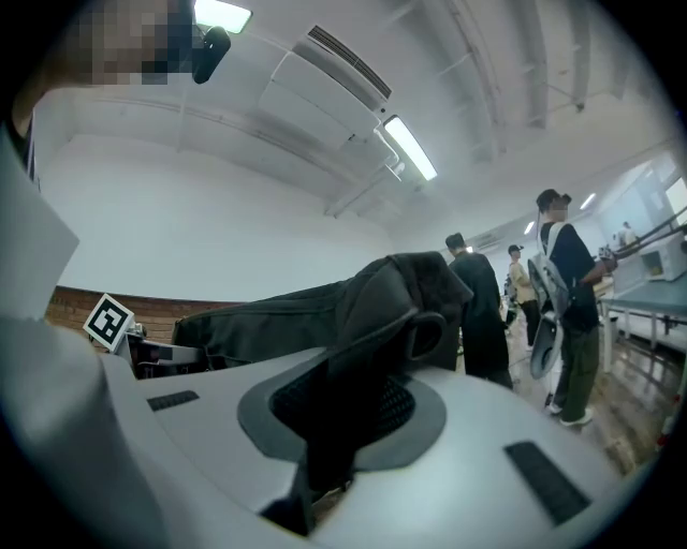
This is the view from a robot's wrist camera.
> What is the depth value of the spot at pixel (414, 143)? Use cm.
137.9 centimetres.
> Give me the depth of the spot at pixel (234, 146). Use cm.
132.4 centimetres.
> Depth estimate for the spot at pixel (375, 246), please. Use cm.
297.8 centimetres.
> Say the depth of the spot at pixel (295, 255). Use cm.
178.2 centimetres.
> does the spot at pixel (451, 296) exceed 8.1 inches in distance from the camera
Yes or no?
No.
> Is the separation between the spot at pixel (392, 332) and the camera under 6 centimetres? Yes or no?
No.
